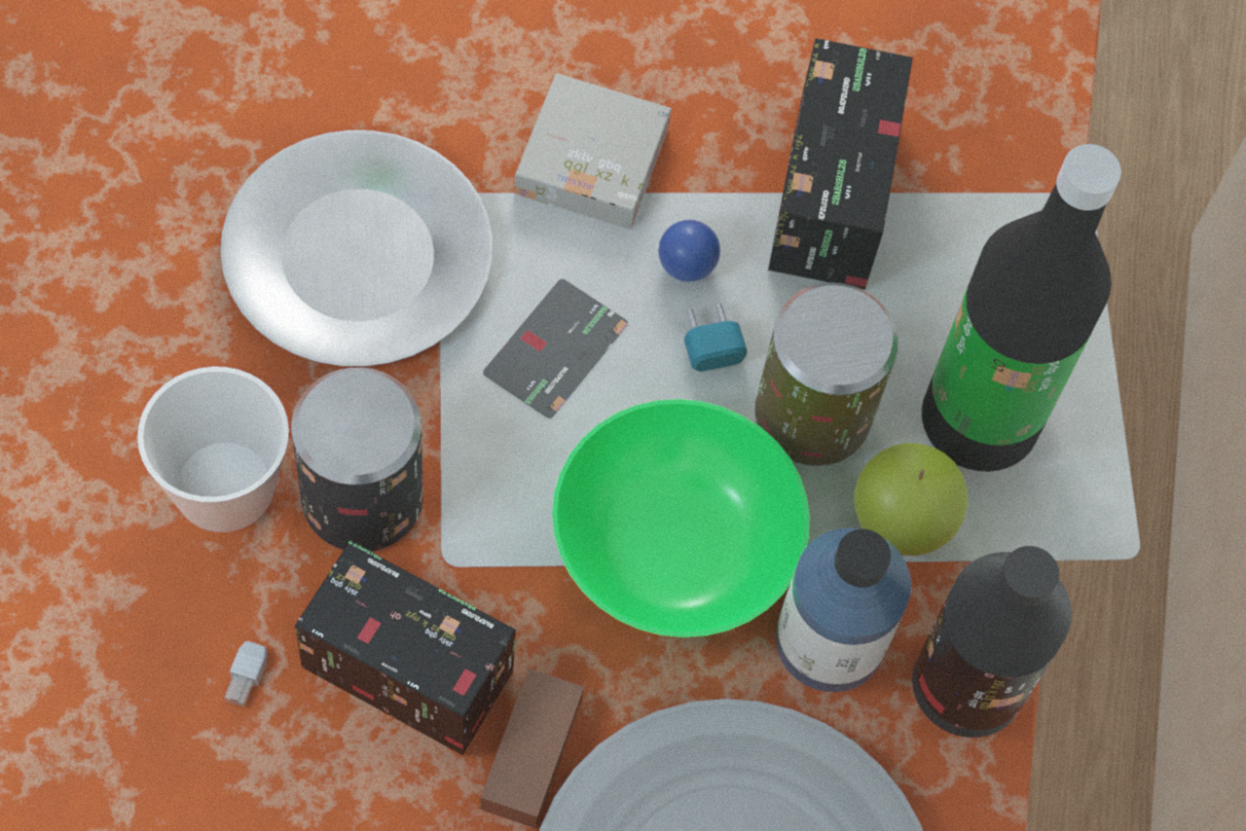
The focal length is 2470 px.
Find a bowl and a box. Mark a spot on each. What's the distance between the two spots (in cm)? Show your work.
Bowl: pixel (680, 518), depth ≈ 150.9 cm
Box: pixel (592, 151), depth ≈ 159.3 cm
Offset in the image plane ≈ 24.0 cm
Depth offset = 159.3 - 150.9 = 8.4 cm
Total distance = sqrt(offset in the image plane^2 + depth offset^2) = sqrt(24.0^2 + 8.4^2) = 25.4 cm
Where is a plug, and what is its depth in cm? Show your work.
Location: (245, 672)
Opposite edges: (234, 703), (257, 644)
Size in the image = sqrt((257 - 234)^2 + (703 - 644)^2) = 63 px
True size ≈ 3.7 cm
Depth = focal length * true size / size in the image = 2470 * 3.7 / 63 = 145.1 cm
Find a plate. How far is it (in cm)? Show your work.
Location: (356, 248)
Opposite edges: (221, 248), (491, 248)
Size in the image = 491 - 221 = 270 px
True size ≈ 17.0 cm
Depth = focal length * true size / size in the image = 2470 * 17.0 / 270 = 155.5 cm
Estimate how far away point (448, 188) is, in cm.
158.9
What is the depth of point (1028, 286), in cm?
135.5
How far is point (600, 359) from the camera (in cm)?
155.7
